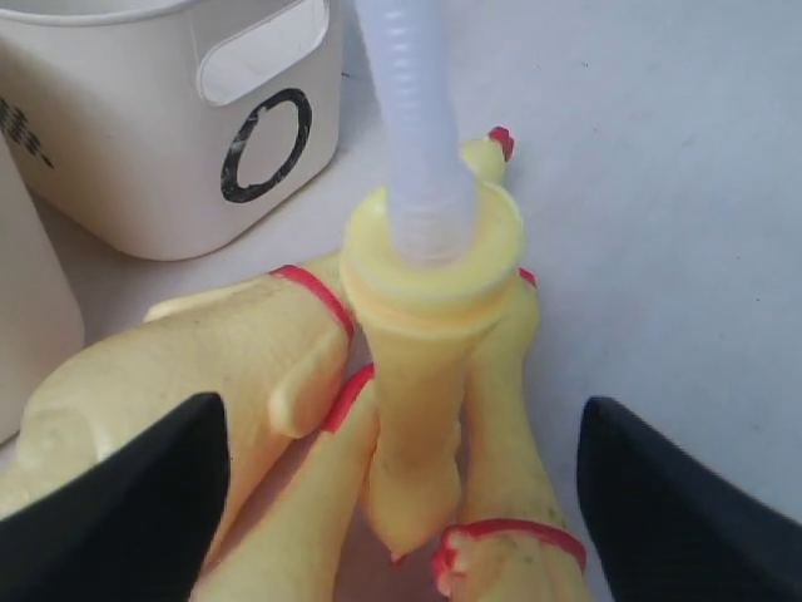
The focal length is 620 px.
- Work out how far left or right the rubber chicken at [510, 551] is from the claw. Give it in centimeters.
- 3.0 cm right
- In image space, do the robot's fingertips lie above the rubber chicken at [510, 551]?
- yes
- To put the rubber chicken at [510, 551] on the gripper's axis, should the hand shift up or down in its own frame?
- down
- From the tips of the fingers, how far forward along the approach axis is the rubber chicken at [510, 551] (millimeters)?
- 39 mm
